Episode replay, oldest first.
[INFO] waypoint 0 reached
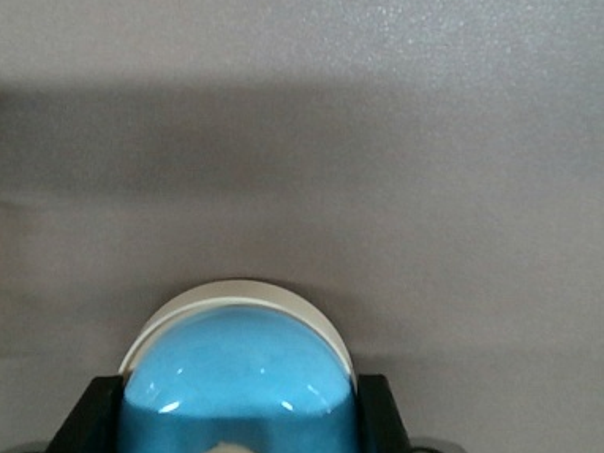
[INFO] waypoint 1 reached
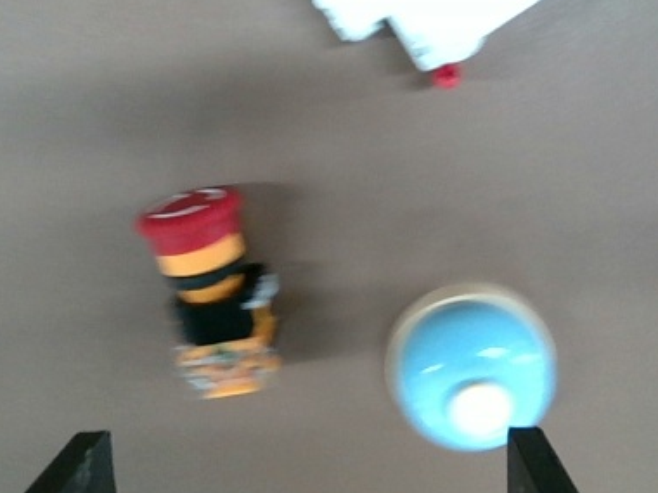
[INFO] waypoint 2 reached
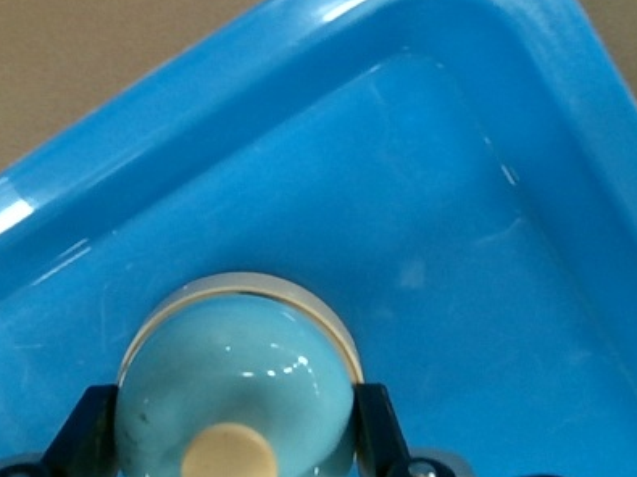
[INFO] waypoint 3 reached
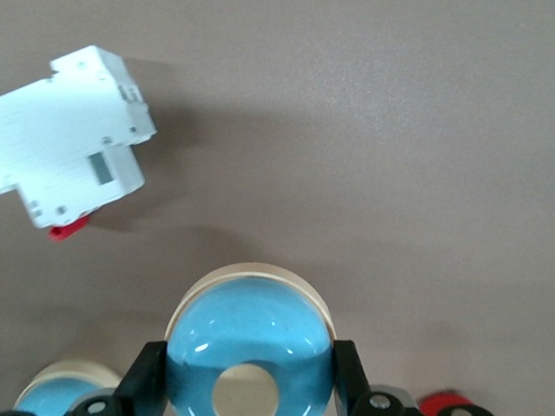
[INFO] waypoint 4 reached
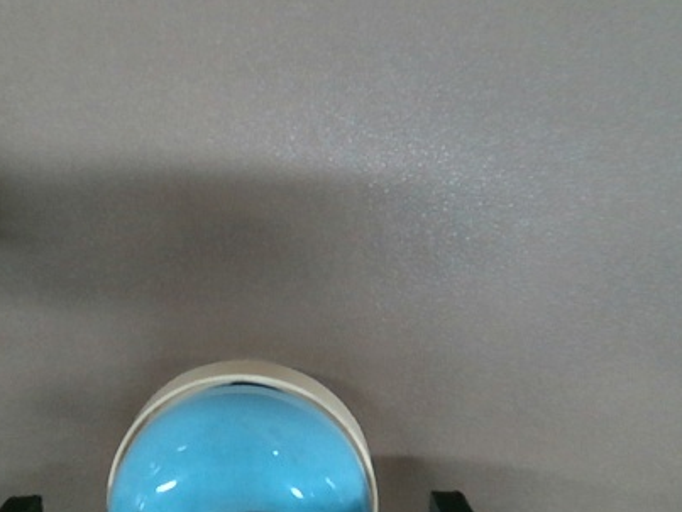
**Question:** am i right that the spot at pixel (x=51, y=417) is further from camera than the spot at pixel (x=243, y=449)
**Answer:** Yes.

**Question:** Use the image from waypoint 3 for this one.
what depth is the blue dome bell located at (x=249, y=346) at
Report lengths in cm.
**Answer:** 13.3cm.

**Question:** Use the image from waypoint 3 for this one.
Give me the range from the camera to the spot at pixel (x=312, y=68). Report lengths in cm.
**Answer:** 22.3cm.

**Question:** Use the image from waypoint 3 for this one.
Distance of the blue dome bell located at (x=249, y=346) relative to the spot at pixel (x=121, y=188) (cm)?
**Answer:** 10.5cm.

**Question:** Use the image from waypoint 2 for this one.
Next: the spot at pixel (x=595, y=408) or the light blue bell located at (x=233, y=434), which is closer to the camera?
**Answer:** The light blue bell located at (x=233, y=434).

